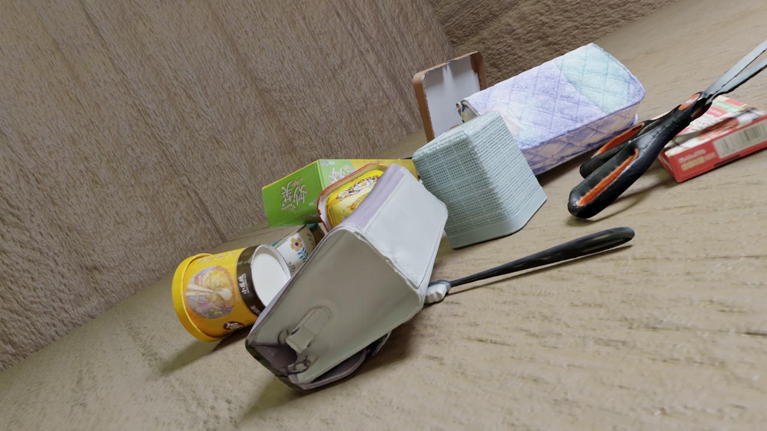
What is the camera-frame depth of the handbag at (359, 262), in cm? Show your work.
Opposite edges: (437, 198), (275, 376)
Real size parallel to the image plane ~ 21.4 cm
Size in the image = sqrt((437 - 275)**2 + (376 - 198)**2) = 241 px
Focal length ~ 550 px
Distance from the camera = focal length * real size / size in the image = 550 * 21.4 / 241 = 48.8 cm
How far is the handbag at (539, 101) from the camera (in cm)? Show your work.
Opposite edges: (465, 121), (610, 54)
Real size parallel to the image plane ~ 19.8 cm
Size in the image = sqrt((610 - 465)**2 + (121 - 54)**2) = 160 px
Distance from the camera = focal length * real size / size in the image = 550 * 19.8 / 160 = 68.1 cm
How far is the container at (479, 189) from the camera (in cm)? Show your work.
Opposite edges: (452, 129), (506, 236)
Real size parallel to the image plane ~ 12.6 cm
Size in the image = sqrt((506 - 452)**2 + (236 - 129)**2) = 120 px
Distance from the camera = focal length * real size / size in the image = 550 * 12.6 / 120 = 57.8 cm
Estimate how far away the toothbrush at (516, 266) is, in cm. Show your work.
Opposite edges: (425, 295), (634, 230)
Real size parallel to the image plane ~ 17.0 cm
Size in the image = sqrt((634 - 425)**2 + (295 - 230)**2) = 219 px
Distance from the camera = focal length * real size / size in the image = 550 * 17.0 / 219 = 42.7 cm
